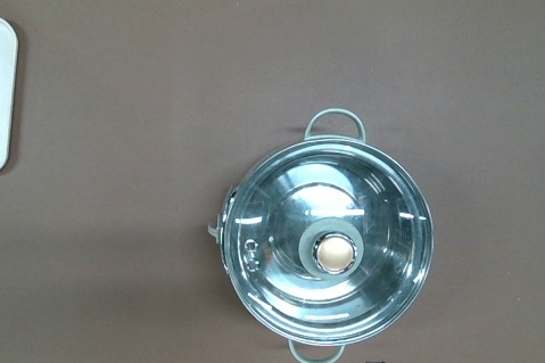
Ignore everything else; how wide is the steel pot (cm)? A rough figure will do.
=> 24
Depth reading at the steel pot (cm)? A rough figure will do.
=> 47
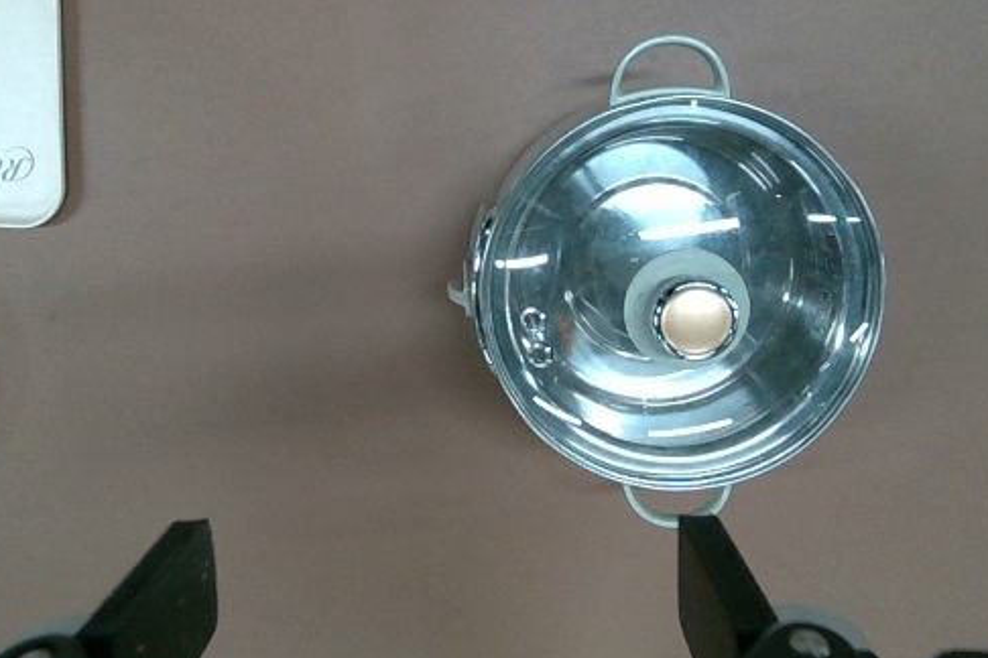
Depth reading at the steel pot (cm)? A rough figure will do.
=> 43
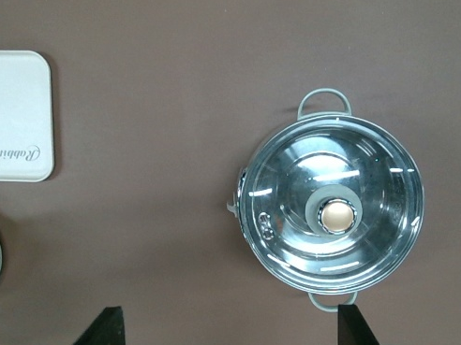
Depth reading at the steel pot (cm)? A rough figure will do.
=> 43
